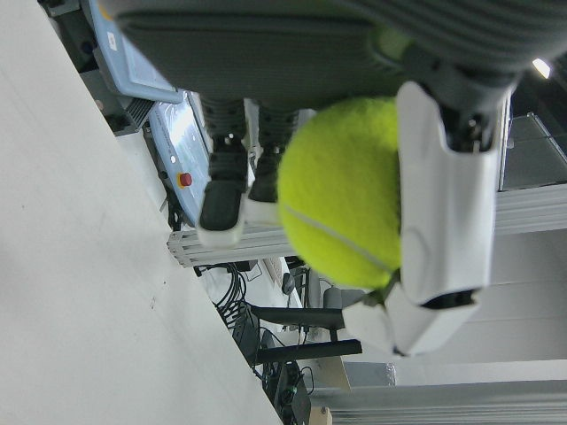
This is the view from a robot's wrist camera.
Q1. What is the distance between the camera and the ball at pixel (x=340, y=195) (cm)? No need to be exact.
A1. 10 cm or so.

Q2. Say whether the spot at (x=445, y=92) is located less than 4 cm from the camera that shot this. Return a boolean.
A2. False

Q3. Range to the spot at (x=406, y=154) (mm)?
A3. About 87 mm.

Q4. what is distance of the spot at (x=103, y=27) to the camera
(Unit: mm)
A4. I'd say 595 mm.

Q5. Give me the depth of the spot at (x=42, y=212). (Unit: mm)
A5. Depth: 468 mm.

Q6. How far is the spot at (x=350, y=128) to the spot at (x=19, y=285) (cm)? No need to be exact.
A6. The distance is about 45 cm.

